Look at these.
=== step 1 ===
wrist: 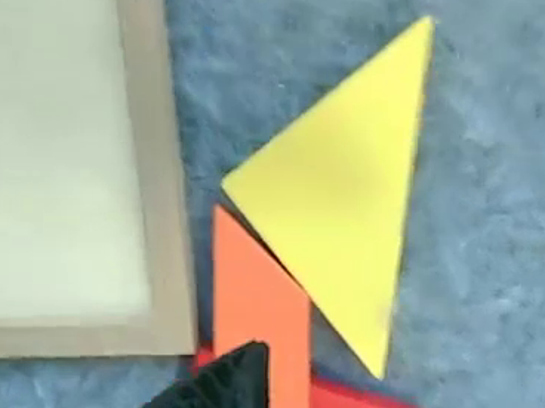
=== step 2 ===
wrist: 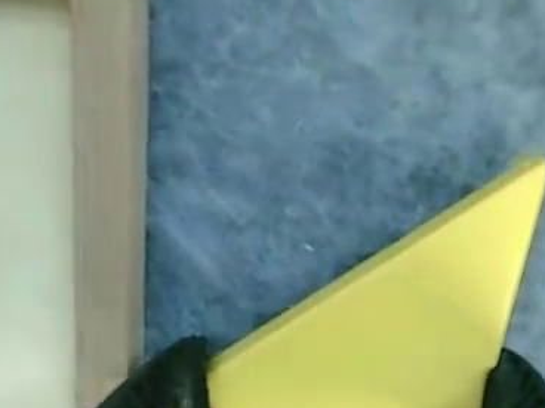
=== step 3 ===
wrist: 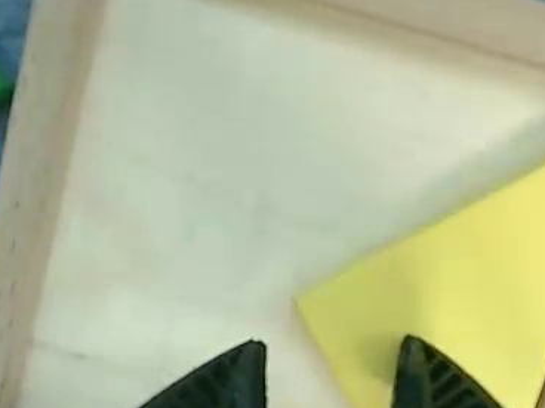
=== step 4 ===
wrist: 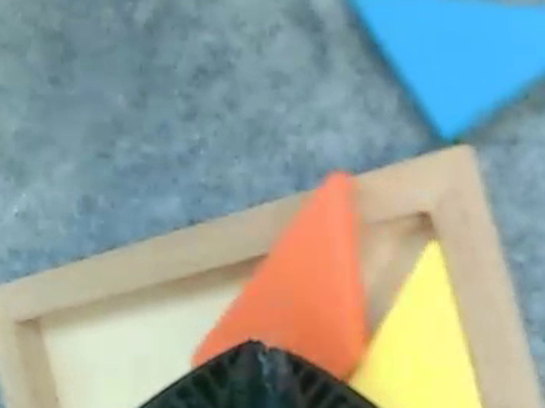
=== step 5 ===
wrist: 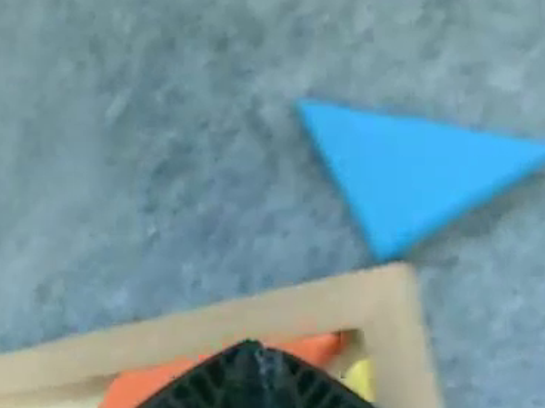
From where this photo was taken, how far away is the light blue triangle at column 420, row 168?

Roughly 0.130 m.

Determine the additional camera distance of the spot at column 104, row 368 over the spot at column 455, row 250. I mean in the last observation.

Roughly 0.030 m.

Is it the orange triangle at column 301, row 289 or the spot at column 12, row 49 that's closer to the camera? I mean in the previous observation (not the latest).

The orange triangle at column 301, row 289.

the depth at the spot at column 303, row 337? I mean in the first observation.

Roughly 0.195 m.

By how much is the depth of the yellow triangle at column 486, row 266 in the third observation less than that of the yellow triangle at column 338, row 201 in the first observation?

0.060 m.

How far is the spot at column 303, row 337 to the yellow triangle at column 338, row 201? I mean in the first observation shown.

Roughly 0.041 m.

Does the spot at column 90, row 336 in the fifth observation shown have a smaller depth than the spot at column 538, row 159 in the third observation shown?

No.

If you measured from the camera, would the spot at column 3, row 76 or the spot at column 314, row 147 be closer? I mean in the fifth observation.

The spot at column 314, row 147.

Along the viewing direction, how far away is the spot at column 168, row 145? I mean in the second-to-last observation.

Roughly 0.178 m.

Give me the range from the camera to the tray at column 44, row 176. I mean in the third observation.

Roughly 0.144 m.

